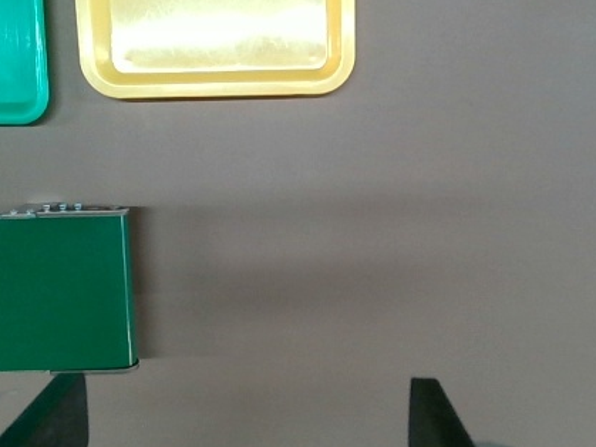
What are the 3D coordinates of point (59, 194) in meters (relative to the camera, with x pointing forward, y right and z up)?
(0.564, -0.247, 0.030)

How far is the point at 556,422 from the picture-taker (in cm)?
65.2

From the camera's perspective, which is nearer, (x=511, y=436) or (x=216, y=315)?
(x=216, y=315)

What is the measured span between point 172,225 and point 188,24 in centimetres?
20.5

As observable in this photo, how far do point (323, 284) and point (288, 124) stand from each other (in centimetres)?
17.5

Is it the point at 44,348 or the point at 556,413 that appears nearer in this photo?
the point at 44,348

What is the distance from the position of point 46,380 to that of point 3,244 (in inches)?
7.21

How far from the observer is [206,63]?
0.546 metres

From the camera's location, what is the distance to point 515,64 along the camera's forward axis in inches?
22.22

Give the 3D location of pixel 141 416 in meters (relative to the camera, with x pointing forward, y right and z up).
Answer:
(0.620, -0.174, -0.214)

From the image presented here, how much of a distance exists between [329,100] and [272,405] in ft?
1.118

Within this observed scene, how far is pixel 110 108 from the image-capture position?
54.9cm

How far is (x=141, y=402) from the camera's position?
2.023ft

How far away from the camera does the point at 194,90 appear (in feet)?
1.737

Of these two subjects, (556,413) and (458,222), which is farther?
(556,413)

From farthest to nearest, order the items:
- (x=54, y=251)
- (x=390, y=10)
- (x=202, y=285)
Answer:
(x=202, y=285)
(x=390, y=10)
(x=54, y=251)

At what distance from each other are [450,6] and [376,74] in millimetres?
101

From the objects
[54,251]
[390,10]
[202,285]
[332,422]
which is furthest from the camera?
[332,422]

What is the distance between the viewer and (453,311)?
616mm

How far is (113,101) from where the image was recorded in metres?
0.547

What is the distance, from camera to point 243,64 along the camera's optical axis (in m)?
0.548

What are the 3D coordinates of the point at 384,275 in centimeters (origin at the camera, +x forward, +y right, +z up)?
(60.3, 9.4, -5.6)

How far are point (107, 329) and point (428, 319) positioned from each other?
338 mm
